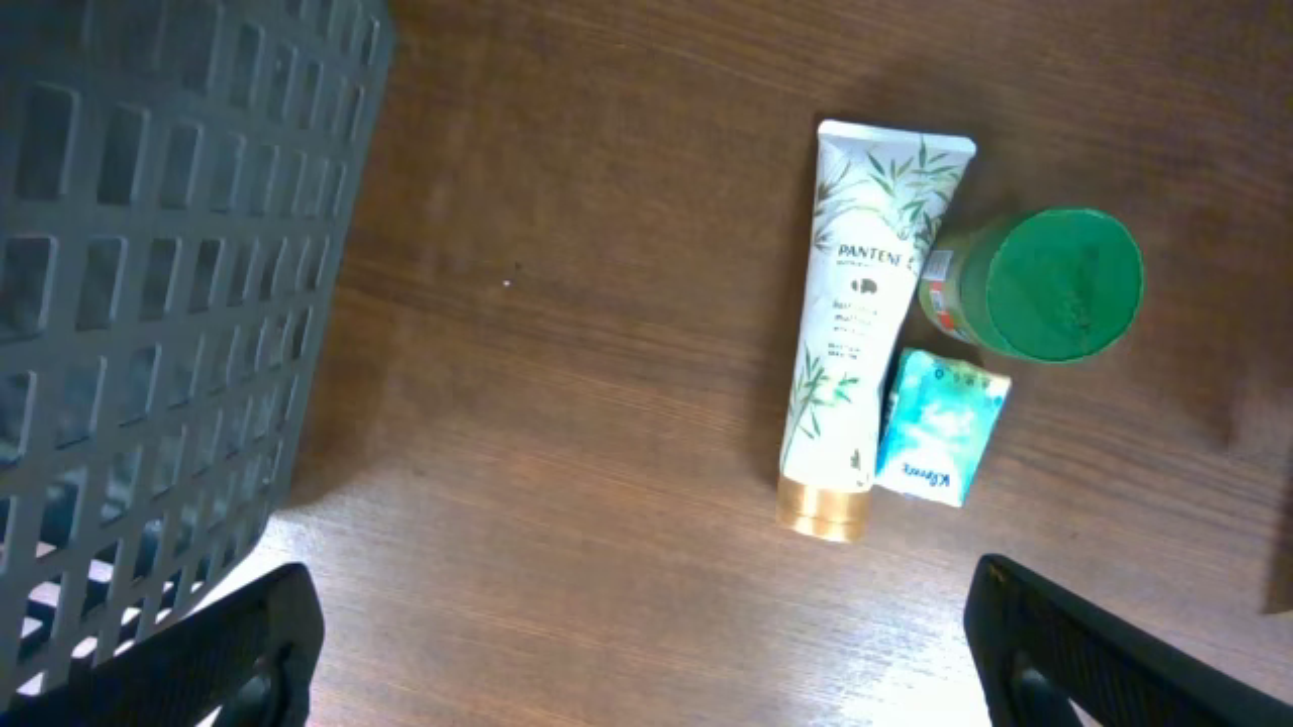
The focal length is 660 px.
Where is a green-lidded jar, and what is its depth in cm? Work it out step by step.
Position in the image: (1031, 291)
Endpoints: (1030, 215), (1030, 358)
Size in pixels = 358 - 215 = 143 px
Actual size ≈ 6.0 cm
Distance = focal length * actual size / size in pixels = 660 * 6.0 / 143 = 27.7 cm
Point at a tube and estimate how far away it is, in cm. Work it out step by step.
Position in the image: (891, 170)
Endpoints: (845, 540), (898, 131)
Size in pixels = sqrt((898 - 845)^2 + (540 - 131)^2) = 412 px
Actual size ≈ 21.0 cm
Distance = focal length * actual size / size in pixels = 660 * 21.0 / 412 = 33.6 cm
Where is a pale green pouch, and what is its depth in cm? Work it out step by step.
Position in the image: (950, 396)
Endpoints: (920, 498), (958, 362)
Size in pixels = sqrt((958 - 920)^2 + (498 - 362)^2) = 141 px
Actual size ≈ 7.5 cm
Distance = focal length * actual size / size in pixels = 660 * 7.5 / 141 = 35.1 cm
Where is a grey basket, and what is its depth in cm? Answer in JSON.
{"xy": [190, 104], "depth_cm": 19.5}
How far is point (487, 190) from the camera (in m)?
0.361
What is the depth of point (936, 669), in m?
0.392
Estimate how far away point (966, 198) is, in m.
0.349
